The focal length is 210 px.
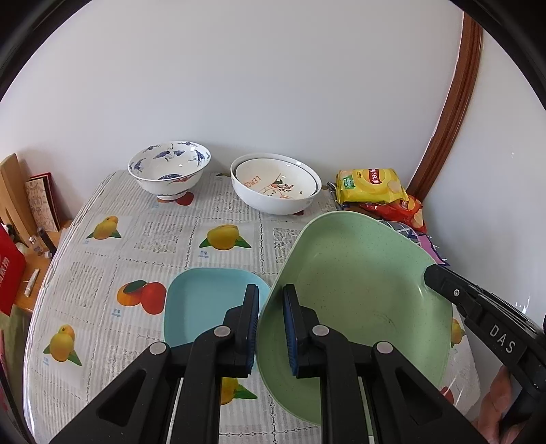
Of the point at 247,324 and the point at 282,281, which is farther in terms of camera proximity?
the point at 282,281

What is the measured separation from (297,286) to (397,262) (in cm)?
8.6

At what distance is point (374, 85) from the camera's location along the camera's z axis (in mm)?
386

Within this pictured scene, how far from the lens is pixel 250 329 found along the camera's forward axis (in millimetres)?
80

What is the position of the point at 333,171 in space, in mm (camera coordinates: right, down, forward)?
(187, -192, 573)

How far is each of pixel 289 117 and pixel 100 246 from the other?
1.635 ft

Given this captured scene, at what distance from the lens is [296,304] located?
3.76 inches

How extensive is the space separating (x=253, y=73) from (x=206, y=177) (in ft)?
0.917

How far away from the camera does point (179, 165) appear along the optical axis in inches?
17.86

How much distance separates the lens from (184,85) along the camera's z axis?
1.167 feet

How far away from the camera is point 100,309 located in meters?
0.223

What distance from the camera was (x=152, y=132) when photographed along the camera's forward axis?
0.418m

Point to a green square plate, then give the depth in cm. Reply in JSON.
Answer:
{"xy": [358, 290], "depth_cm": 14.1}

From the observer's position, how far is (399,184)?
1.427 feet

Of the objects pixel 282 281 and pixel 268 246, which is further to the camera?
pixel 268 246

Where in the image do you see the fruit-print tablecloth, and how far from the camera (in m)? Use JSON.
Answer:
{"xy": [137, 239], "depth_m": 0.323}

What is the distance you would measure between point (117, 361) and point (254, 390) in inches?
7.23

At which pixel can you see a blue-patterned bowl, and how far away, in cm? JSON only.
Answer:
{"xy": [170, 169], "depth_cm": 44.7}

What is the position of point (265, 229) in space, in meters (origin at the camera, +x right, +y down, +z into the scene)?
(-0.007, -0.017, 0.399)

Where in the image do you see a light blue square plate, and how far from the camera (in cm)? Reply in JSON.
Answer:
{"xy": [205, 304], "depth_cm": 26.5}

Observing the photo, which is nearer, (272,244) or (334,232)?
(334,232)
